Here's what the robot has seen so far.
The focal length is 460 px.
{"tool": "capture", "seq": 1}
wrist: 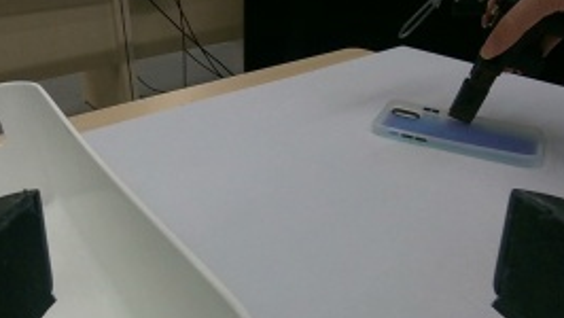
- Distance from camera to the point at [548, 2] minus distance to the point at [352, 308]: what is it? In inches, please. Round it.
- 5in
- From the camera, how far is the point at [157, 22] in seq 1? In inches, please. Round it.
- 56in
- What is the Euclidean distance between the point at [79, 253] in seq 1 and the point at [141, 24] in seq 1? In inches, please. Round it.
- 47in
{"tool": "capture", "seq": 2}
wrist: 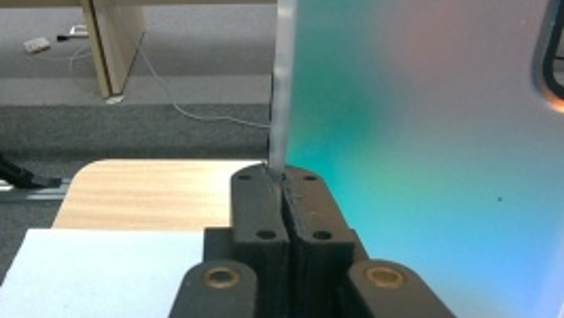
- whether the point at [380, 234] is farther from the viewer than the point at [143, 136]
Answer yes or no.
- no
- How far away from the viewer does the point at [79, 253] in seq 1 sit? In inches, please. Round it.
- 13in
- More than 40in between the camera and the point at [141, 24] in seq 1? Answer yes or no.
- yes
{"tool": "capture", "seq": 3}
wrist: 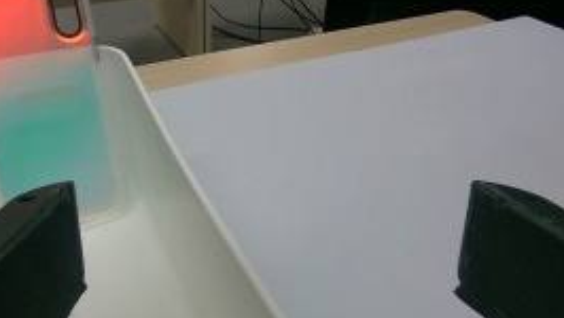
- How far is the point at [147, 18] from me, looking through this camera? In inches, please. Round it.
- 85in
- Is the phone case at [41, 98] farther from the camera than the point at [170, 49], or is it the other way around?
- the point at [170, 49]
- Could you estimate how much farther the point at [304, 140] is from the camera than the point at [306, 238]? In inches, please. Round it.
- 4in
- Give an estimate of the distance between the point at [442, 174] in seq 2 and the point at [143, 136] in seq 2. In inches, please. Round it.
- 56in
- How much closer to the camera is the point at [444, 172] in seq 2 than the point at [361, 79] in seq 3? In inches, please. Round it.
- 14in
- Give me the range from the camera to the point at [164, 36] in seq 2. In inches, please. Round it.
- 81in
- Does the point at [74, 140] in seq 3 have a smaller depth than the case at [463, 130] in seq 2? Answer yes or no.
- no
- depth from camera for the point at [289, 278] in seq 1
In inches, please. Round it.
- 12in
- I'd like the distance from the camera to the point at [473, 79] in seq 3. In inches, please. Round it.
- 21in
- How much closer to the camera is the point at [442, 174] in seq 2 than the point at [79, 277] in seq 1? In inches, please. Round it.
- 7in
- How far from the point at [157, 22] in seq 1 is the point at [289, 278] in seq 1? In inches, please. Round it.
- 51in
